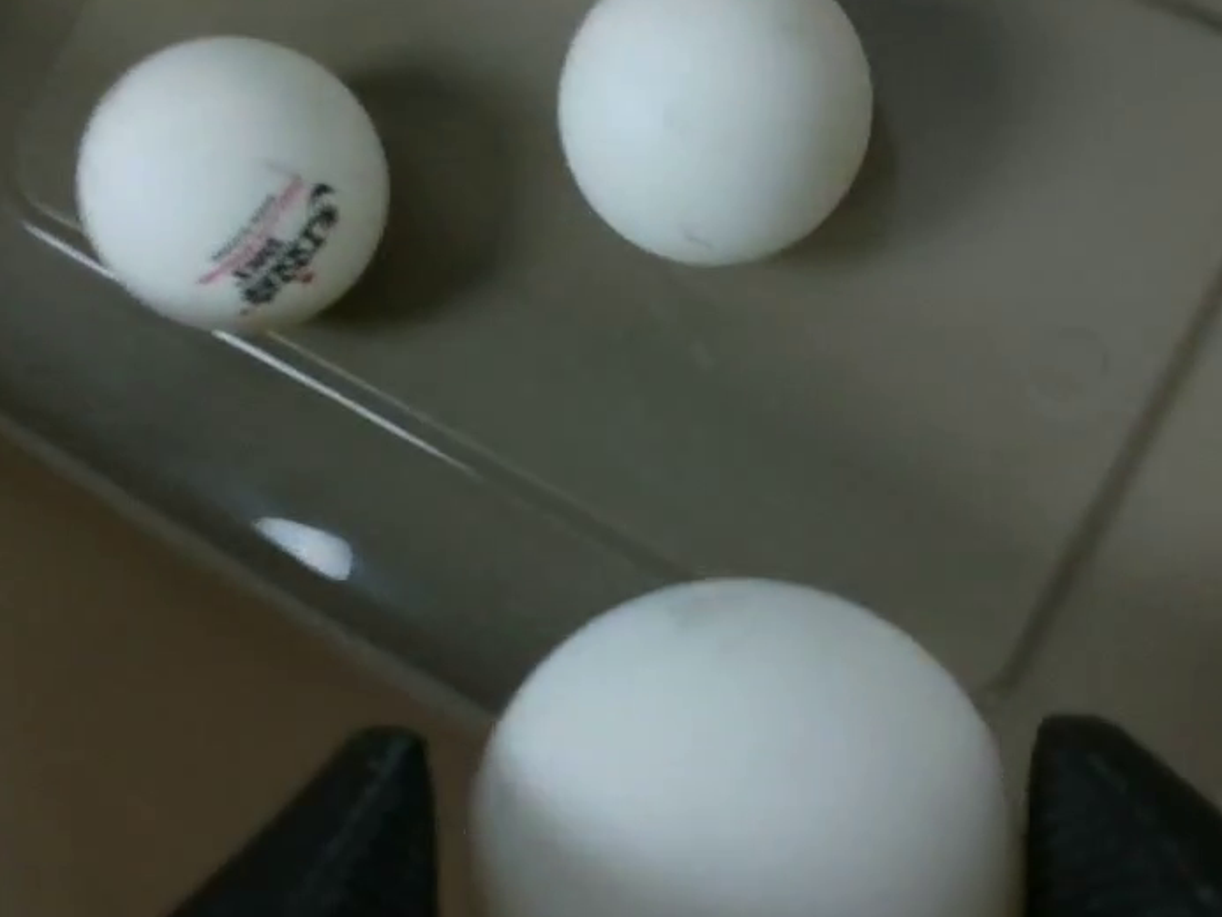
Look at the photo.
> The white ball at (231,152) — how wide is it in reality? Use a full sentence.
In reality, the white ball at (231,152) is 0.041 m wide.
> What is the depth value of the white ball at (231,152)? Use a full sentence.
From the viewpoint of this photo, the white ball at (231,152) is 0.206 m away.
